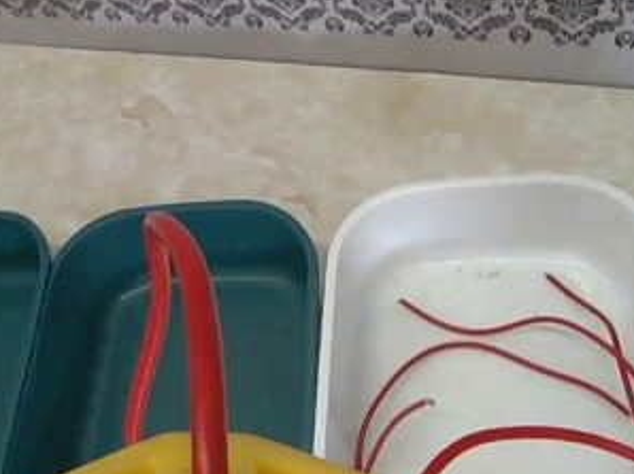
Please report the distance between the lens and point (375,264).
493 millimetres
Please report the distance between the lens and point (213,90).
617 millimetres
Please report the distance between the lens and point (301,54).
604 millimetres
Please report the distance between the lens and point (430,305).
496 millimetres
